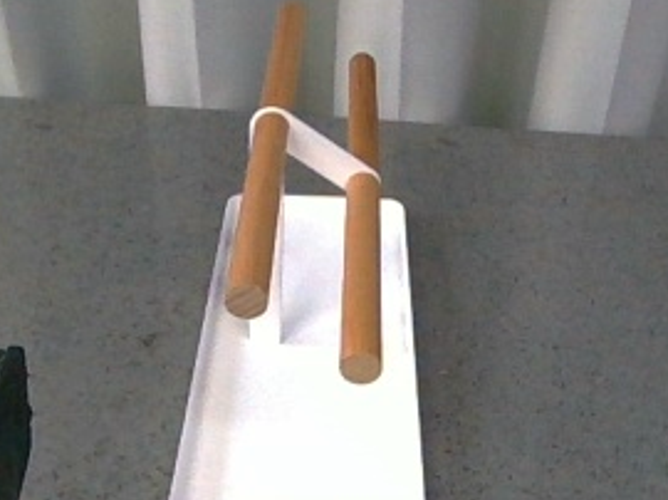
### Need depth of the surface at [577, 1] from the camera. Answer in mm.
654

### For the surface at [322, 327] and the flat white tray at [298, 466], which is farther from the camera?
surface at [322, 327]

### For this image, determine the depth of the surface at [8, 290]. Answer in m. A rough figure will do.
0.54

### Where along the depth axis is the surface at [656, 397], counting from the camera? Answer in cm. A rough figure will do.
49

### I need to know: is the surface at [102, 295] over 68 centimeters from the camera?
No

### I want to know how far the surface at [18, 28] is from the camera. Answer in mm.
695

